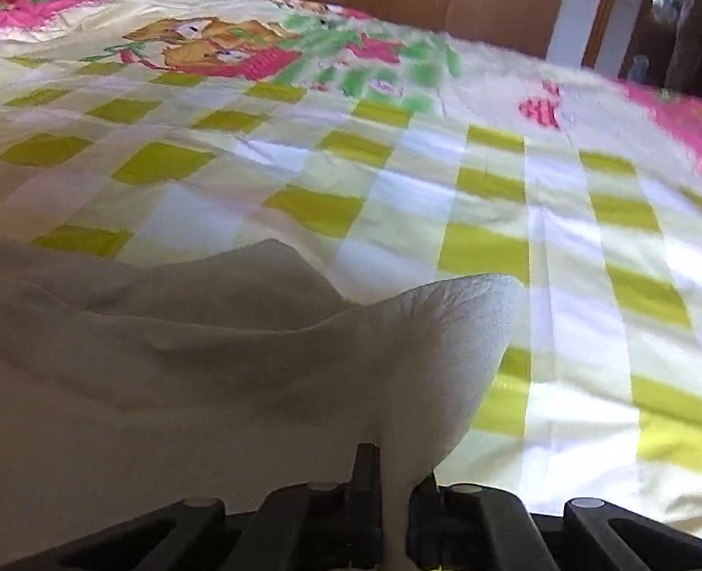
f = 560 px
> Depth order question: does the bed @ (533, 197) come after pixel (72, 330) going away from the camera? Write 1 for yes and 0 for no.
1
